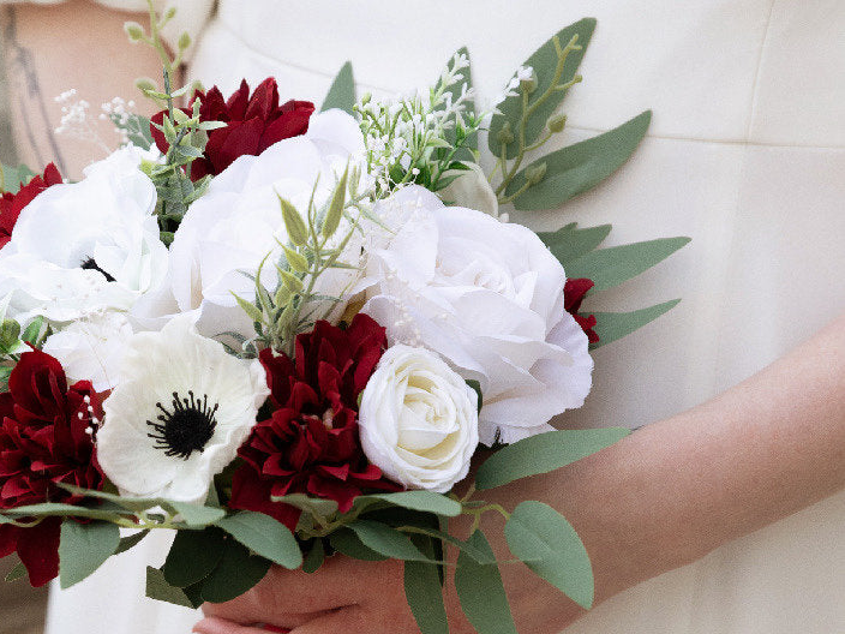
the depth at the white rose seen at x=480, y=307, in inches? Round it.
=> 38
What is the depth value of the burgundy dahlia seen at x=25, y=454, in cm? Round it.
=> 93
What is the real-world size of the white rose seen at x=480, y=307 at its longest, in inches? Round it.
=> 4
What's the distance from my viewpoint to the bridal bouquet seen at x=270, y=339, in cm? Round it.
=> 94
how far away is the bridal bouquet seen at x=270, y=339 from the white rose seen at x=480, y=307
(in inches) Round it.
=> 3
